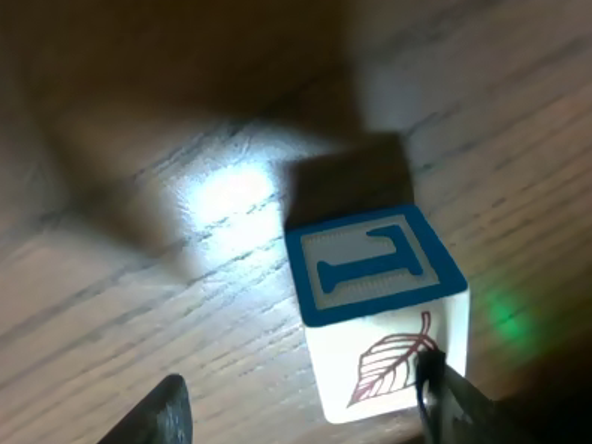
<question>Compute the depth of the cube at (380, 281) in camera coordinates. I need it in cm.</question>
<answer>8.8 cm</answer>
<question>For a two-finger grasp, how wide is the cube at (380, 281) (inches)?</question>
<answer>1.1 in</answer>
